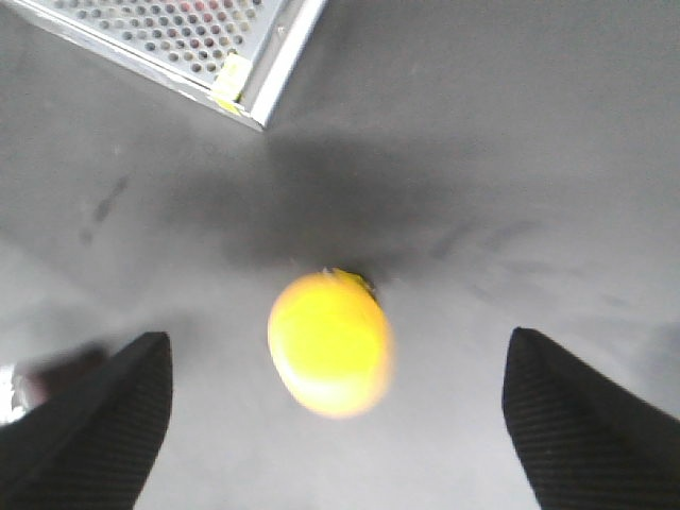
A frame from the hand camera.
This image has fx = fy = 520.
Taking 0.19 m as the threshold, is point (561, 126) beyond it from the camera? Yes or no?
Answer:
yes
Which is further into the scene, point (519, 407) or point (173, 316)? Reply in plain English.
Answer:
Point (173, 316), I'd say.
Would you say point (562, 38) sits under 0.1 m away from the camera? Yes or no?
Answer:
no
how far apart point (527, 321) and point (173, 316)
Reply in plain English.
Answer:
Approximately 0.160 m.
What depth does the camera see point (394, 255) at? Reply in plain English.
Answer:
Somewhere near 0.240 m.
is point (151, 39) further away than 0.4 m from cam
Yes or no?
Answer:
no
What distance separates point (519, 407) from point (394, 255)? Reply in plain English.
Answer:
I get 0.131 m.
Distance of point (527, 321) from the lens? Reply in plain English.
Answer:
Looks like 0.235 m.
